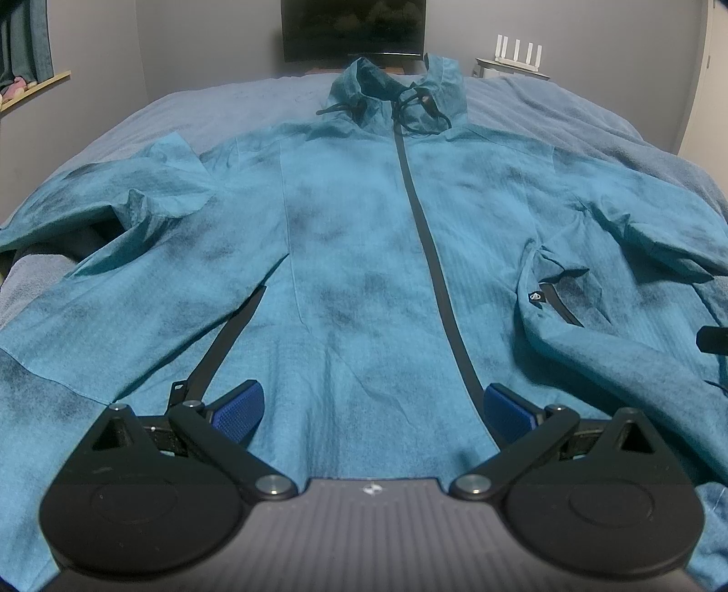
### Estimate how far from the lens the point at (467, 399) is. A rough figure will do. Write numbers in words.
Ten inches.

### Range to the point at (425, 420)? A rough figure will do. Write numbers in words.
Nine inches.

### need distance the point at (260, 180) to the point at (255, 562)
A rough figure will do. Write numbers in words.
Eighteen inches.

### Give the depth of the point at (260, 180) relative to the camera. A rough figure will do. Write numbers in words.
Seventeen inches.

